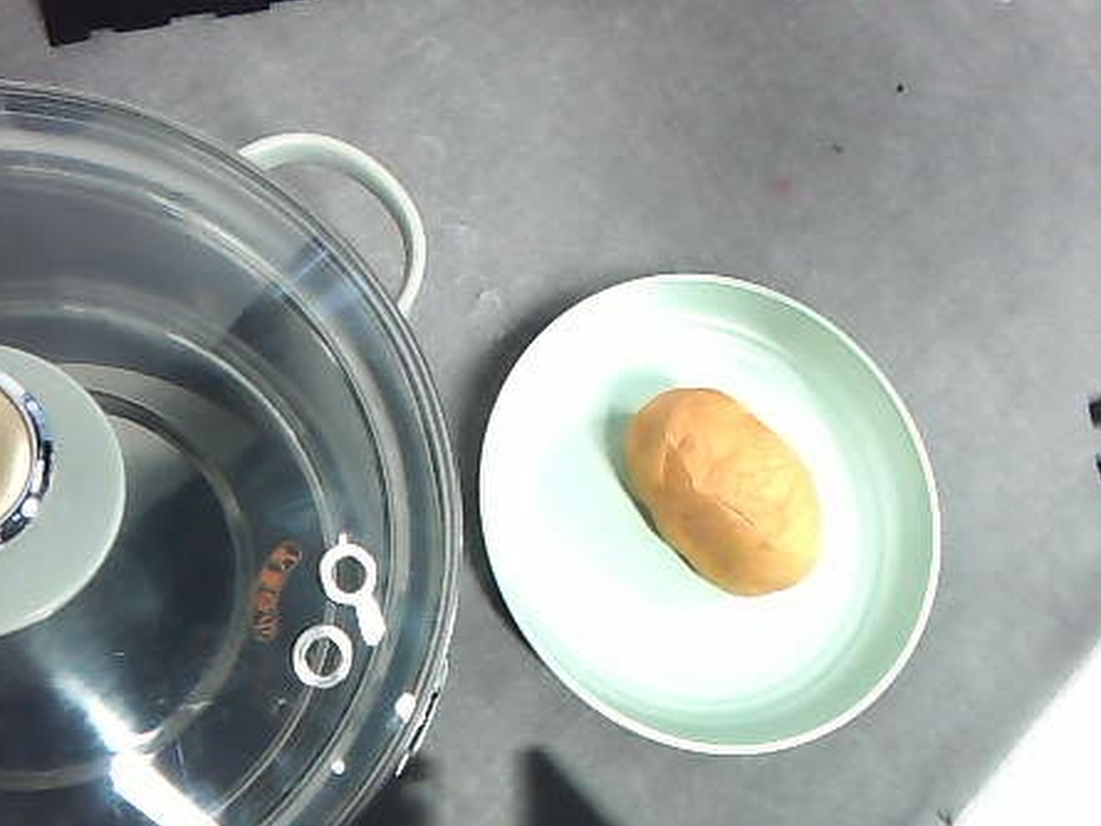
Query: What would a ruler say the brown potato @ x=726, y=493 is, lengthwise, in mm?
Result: Approx. 93 millimeters
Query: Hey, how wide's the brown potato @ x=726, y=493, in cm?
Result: Approx. 6.1 centimeters
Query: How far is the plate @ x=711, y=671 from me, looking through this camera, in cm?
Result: Approx. 47.6 centimeters
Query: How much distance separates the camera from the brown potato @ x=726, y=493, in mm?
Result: Approx. 437 millimeters
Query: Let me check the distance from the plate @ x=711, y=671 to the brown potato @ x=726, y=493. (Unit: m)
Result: Approx. 0.084 meters
